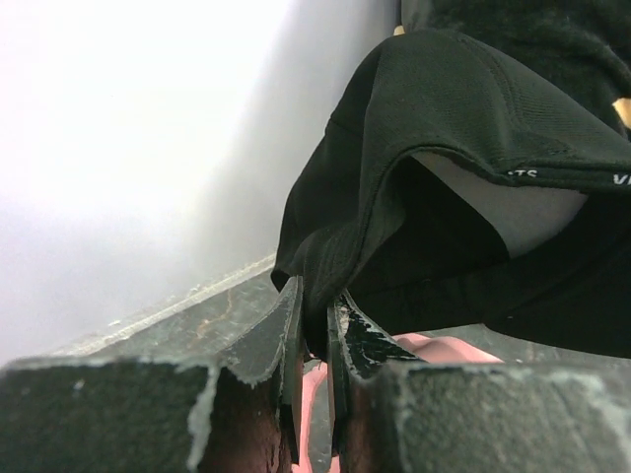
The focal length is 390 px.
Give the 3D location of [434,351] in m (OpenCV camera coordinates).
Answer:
(0.070, 0.072, 0.237)

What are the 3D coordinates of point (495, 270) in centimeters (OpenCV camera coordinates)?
(9.3, 1.8, 20.4)

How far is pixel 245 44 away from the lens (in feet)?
1.56

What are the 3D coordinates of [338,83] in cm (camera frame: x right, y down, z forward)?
(2.7, -24.5, 61.6)

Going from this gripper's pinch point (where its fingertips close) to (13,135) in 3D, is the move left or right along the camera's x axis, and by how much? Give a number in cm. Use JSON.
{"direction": "left", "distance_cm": 29.0}

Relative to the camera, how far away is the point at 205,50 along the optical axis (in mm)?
446

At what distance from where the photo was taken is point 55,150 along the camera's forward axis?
1.275 feet

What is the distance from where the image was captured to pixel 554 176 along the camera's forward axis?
0.355ft

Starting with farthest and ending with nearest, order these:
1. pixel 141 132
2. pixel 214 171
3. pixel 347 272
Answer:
pixel 214 171 → pixel 141 132 → pixel 347 272

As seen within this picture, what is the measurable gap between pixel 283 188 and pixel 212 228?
13.6 centimetres

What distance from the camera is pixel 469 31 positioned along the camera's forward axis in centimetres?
43.8

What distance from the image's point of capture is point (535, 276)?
7.82 inches

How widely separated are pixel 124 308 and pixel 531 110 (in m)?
0.54

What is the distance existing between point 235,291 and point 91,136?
31.1 cm

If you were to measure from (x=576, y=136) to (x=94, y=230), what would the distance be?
0.48 metres

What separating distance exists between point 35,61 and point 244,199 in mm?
296

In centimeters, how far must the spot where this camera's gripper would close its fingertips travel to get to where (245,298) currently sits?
48.3

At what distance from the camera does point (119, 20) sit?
0.38 meters

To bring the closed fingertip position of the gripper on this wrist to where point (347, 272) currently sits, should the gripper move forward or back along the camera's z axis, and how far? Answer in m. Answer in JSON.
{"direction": "back", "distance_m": 0.031}

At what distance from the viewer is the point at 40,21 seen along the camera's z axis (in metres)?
0.34

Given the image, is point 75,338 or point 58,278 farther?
point 75,338

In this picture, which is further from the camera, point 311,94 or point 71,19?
point 311,94

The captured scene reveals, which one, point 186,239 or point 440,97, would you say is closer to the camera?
point 440,97

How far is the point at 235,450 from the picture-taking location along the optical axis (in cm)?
4.4

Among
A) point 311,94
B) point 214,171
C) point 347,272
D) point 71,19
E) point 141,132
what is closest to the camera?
point 347,272

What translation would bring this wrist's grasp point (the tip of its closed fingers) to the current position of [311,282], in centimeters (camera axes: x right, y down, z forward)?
(-0.1, -0.4, -2.3)

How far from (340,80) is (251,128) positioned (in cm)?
18.1
